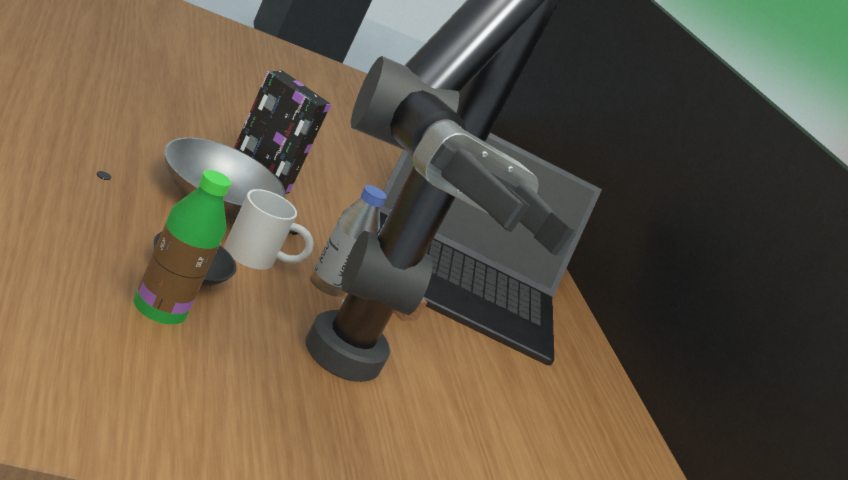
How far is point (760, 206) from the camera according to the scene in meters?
1.429

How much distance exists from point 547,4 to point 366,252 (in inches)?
12.86

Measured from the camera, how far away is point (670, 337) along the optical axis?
59.74 inches

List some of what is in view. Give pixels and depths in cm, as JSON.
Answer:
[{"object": "bowl", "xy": [223, 161], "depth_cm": 150.5}, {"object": "box", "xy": [282, 126], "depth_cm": 151.6}]

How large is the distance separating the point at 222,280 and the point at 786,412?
0.681 m

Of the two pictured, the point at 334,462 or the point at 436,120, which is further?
the point at 334,462

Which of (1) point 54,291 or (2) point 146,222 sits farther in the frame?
(2) point 146,222

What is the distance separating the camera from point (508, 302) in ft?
5.167

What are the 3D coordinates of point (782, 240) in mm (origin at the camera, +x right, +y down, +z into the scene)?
(458, 1, 1370)

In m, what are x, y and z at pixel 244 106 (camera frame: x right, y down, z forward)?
(-0.299, -0.222, 1.786)

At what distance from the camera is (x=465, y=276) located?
1583 mm

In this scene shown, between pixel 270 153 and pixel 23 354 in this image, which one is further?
pixel 270 153

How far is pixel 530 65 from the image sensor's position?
221.6cm

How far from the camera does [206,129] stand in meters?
1.636

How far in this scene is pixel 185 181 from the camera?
1.363 m

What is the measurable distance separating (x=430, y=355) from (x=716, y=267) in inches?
16.64

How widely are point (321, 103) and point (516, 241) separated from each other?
385 millimetres

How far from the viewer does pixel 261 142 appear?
5.041 feet
